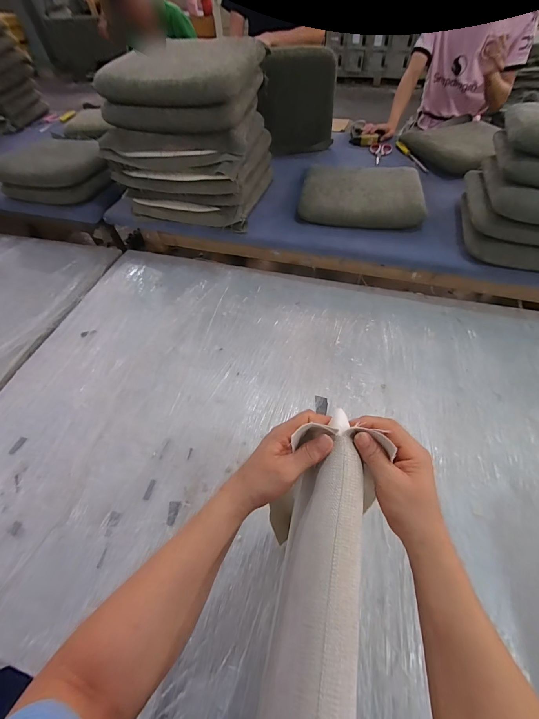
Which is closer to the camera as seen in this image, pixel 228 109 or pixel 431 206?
pixel 228 109

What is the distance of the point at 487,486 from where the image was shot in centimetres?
71.2

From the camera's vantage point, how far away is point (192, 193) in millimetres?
1070

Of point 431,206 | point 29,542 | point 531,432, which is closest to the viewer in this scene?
point 29,542

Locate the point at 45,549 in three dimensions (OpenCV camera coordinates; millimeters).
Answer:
(-501, 424, 693)

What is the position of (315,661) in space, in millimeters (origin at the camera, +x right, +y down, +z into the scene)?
(36, 235, 242)

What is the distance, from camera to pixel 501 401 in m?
0.844

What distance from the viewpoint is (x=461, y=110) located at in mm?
1600

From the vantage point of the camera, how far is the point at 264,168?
122.7cm

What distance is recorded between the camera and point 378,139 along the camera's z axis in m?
1.456

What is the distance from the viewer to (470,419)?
816mm

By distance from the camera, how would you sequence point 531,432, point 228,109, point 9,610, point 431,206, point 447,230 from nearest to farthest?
point 9,610, point 531,432, point 228,109, point 447,230, point 431,206

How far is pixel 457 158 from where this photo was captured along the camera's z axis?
1.261m

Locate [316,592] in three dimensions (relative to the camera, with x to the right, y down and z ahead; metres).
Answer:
(0.041, 0.202, 0.270)

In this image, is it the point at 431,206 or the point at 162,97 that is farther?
the point at 431,206

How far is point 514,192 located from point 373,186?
444mm

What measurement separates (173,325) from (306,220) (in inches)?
23.95

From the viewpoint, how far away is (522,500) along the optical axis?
0.690 metres

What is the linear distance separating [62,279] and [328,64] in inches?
50.81

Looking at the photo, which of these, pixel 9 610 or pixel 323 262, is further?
pixel 323 262

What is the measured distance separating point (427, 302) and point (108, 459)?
108.4 centimetres

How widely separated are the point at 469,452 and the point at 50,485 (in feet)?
3.397

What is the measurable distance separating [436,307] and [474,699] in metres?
0.984
